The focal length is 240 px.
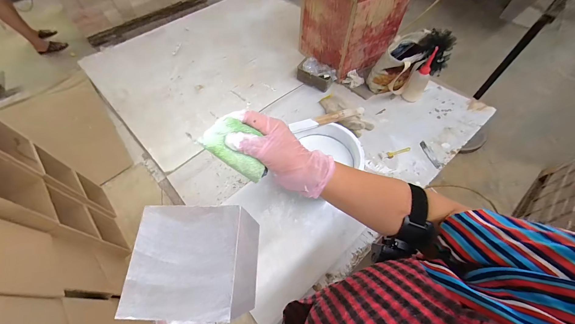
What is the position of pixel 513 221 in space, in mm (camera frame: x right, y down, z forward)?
(215, 57, 232)

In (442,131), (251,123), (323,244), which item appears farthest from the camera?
(442,131)

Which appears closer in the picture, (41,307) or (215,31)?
(41,307)

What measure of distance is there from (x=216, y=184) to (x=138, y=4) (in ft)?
7.74

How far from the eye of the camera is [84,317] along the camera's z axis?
346 millimetres

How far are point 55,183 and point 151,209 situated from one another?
14.23 inches

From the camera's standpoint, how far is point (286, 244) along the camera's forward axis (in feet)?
1.93

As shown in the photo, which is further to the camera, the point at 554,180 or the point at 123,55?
the point at 554,180

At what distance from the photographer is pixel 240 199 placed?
64.2 cm

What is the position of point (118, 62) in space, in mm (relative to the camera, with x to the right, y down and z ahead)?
(-672, -394, 967)

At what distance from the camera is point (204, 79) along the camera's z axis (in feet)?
2.95

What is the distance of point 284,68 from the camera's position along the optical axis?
91.0 centimetres

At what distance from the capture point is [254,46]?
98.5 centimetres

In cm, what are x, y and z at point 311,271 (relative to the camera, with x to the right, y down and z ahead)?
(5.4, 25.3, 56.1)

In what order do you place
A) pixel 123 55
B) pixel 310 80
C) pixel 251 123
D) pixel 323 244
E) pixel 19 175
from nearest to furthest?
1. pixel 251 123
2. pixel 19 175
3. pixel 323 244
4. pixel 310 80
5. pixel 123 55

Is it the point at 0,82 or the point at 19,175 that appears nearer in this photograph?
the point at 19,175

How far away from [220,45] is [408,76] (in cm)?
74.6

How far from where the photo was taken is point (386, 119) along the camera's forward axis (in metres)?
0.79

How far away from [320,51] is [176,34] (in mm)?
642

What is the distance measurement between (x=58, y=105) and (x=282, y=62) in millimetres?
798

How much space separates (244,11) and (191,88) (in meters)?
0.60

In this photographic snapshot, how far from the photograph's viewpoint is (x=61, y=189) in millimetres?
487

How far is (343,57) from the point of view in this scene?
808 millimetres
